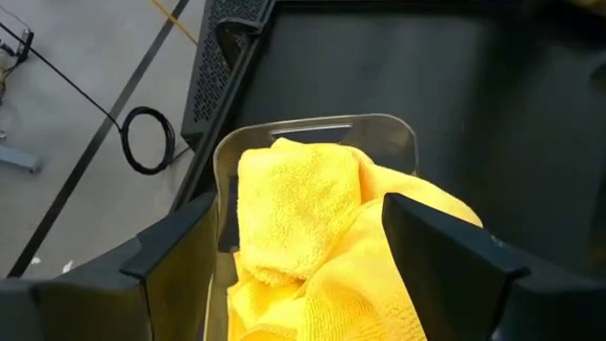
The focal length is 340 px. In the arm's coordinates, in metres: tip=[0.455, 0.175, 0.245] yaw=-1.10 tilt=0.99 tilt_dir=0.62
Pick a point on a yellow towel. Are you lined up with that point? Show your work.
Yellow towel: at (319, 289)
Spot straight below the gripper: (332, 300)
Gap right in the image ≈ -0.008 m
Gap up in the image ≈ 0.007 m
Image right, in the arm's axes = (cos(yaw), sin(yaw)) = (cos(-1.10), sin(-1.10)) = (0.454, -0.891)
Image up, in the arm's axes = (-sin(yaw), cos(yaw)) = (0.891, 0.454)
Move = gap right × image right + gap up × image up = -0.008 × (0.454, -0.891) + 0.007 × (0.891, 0.454) = (0.003, 0.010) m
Target = tip + move = (0.455, 0.175) + (0.003, 0.010) = (0.458, 0.185) m
Length of the move = √(0.003² + 0.010²) = 0.010 m
Lined up (within 0.02 m)? 0.010 < 0.02, so yes
